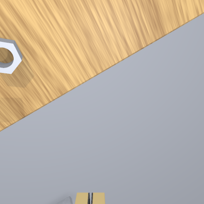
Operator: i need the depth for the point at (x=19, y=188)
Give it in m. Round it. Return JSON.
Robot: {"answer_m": 1.42}
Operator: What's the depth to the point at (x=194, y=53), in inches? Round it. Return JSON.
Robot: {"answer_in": 52}
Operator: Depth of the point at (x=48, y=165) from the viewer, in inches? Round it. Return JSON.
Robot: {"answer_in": 55}
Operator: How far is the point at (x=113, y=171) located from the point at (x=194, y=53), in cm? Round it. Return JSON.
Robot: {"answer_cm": 92}
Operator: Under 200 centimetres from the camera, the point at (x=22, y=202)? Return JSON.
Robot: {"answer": true}
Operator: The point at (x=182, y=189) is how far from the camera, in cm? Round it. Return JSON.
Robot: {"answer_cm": 184}
